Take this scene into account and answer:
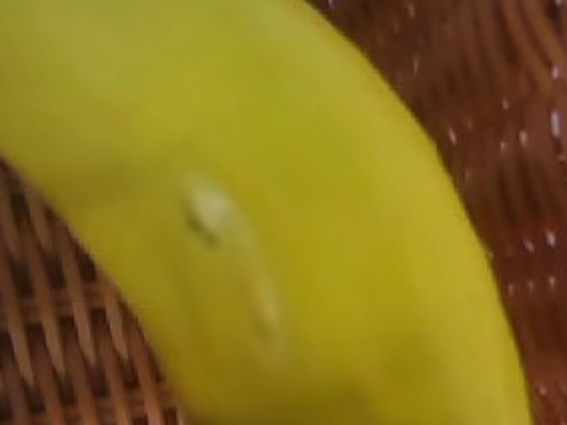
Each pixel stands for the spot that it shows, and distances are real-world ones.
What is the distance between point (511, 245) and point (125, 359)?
0.078 meters

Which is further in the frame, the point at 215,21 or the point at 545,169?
the point at 545,169

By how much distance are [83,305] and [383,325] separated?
0.121 metres

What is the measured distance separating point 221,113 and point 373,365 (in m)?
0.026

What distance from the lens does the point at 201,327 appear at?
0.301 ft

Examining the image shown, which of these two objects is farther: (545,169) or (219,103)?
(545,169)

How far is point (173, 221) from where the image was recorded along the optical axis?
0.295ft

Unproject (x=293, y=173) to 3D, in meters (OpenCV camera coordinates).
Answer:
(0.001, -0.003, 0.089)

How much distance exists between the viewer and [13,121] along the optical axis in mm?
91

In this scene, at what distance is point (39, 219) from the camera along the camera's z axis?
20.3 cm

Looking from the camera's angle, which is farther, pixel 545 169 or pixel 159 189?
pixel 545 169

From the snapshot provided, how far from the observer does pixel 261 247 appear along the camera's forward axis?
8.9cm

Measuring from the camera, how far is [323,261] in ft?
0.296

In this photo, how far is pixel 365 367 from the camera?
91mm

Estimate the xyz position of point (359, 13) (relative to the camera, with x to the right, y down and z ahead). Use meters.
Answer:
(0.015, -0.039, 0.206)

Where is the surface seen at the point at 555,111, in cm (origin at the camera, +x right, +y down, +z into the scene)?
(4.2, -1.6, 15.8)

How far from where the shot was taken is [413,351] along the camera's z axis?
0.092 meters

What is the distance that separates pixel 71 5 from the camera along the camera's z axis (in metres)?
0.089
